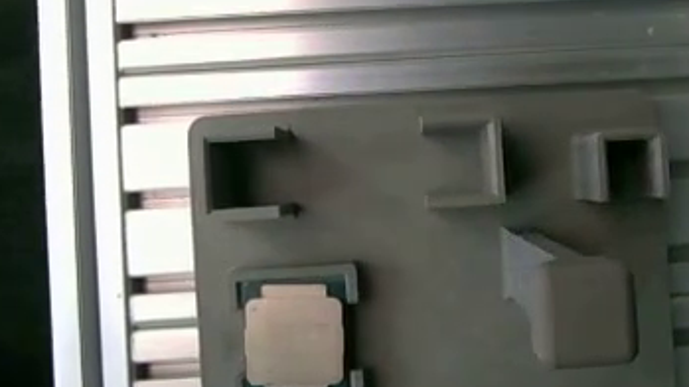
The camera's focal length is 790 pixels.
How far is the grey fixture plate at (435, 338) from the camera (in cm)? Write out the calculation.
Actual size ≈ 21.7 cm
Opposite edges: (200, 320), (667, 288)
Apparent size = sqrt((667 - 200)^2 + (320 - 288)^2) = 468 px
Distance from the camera = focal length * actual size / apparent size = 790 * 21.7 / 468 = 36.6 cm
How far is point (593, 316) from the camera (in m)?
0.224
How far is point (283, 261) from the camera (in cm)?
36.1
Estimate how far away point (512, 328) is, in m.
0.363
